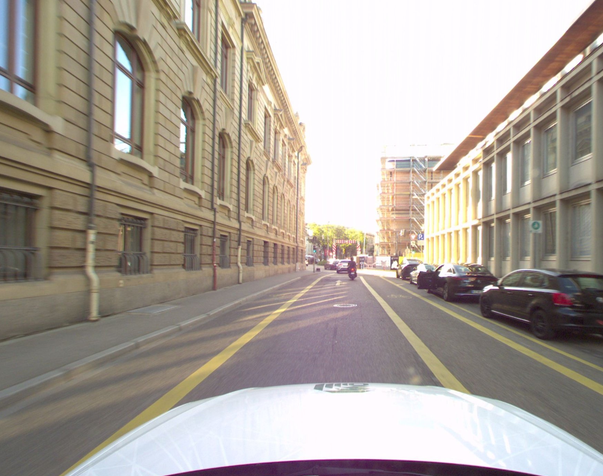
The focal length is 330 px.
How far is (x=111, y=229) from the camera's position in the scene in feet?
28.9

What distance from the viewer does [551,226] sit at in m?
14.1

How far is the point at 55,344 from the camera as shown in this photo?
5967 millimetres

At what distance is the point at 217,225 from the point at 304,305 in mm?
6565

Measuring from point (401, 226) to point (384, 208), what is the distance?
14.3ft

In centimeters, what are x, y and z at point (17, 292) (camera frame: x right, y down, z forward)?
(-486, 95, 629)

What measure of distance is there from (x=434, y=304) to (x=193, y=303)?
8.00 m

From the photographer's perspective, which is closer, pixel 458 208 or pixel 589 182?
pixel 589 182

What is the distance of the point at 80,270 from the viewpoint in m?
7.84

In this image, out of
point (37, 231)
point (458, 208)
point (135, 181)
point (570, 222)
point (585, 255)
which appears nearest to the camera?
point (37, 231)

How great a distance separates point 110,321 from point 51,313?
47.4 inches

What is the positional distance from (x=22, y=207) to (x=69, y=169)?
116cm

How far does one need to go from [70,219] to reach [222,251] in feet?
31.4

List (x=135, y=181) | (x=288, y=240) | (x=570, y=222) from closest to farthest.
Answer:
(x=135, y=181), (x=570, y=222), (x=288, y=240)

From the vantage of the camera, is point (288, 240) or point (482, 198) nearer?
point (482, 198)

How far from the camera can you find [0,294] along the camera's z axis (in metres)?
6.00

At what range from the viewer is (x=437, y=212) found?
31.8 meters

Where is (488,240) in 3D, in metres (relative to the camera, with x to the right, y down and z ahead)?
(11.83, 0.16, 19.86)

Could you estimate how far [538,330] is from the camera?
6265mm

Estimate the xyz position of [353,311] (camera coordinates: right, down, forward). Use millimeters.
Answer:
(1540, 2124, 9537)

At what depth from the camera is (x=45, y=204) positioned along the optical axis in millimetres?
7160

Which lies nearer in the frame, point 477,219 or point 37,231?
point 37,231

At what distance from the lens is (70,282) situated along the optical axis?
24.3 feet
